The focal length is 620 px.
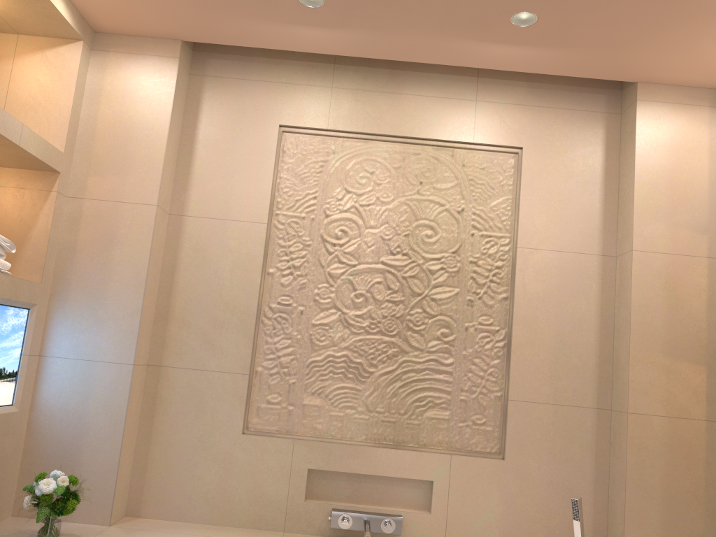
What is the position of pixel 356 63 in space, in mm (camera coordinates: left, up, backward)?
(8, 911, -2762)

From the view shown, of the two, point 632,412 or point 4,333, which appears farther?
point 632,412

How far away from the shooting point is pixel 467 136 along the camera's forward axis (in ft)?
8.90

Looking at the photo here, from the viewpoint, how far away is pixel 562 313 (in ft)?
8.52

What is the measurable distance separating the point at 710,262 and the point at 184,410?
2205 millimetres

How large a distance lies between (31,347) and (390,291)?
1.42m

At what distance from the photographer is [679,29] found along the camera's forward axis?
7.20 feet

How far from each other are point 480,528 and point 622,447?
2.10ft

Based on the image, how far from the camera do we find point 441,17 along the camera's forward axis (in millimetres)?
2266

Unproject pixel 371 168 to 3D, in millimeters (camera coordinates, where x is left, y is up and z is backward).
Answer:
(-60, 437, -2717)

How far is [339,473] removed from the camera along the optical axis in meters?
2.53

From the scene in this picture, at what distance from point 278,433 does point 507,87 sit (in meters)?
1.79

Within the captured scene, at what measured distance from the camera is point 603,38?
2299 mm

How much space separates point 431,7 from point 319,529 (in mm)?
2027

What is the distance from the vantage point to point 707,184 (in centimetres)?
253

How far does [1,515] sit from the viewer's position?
7.41 feet

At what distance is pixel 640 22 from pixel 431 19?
28.8 inches

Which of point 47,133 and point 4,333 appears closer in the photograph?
point 4,333

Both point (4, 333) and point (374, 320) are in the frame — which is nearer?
point (4, 333)

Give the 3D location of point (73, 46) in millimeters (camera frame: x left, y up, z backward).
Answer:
(1159, 905, -2528)

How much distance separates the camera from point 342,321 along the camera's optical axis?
2.61m
